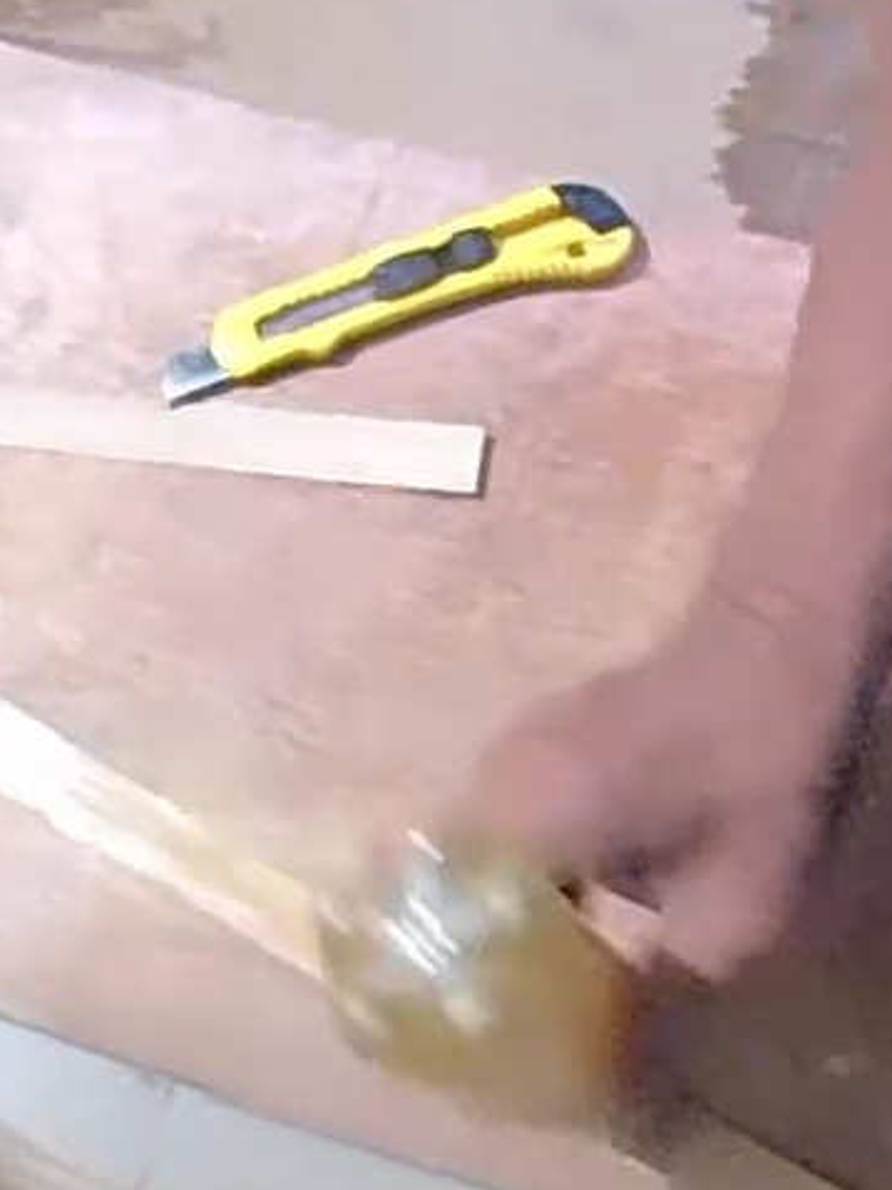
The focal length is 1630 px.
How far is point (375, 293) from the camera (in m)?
0.543
